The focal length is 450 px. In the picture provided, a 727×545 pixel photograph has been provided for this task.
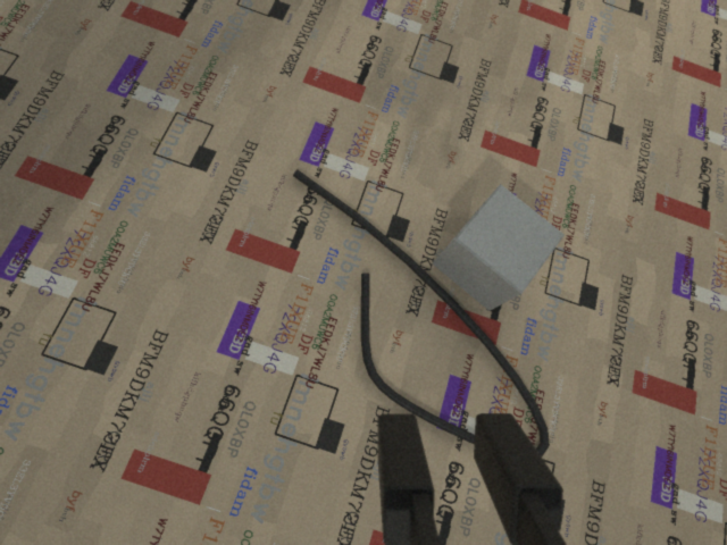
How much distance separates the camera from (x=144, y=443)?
0.289 metres

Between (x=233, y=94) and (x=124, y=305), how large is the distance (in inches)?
7.47

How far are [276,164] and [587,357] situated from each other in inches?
11.24

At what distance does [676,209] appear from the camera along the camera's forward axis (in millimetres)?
395

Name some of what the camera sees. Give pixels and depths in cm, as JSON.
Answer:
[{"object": "cube", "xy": [499, 250], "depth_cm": 29.8}]

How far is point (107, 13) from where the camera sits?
1.240 feet

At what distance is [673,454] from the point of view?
1.085ft

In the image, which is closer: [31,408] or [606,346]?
[31,408]

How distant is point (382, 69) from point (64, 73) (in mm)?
259

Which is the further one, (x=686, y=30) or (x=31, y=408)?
(x=686, y=30)

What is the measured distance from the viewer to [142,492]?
28.1 cm

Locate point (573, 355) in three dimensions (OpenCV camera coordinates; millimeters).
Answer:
(160, 64, 343)

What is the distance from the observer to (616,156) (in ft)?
1.322

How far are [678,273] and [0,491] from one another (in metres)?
0.513

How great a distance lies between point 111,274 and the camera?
31.7cm

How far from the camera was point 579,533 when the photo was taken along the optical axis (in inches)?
12.08

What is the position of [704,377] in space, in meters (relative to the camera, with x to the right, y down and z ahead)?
(0.268, 0.082, 0.352)

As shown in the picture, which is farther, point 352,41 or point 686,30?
point 686,30
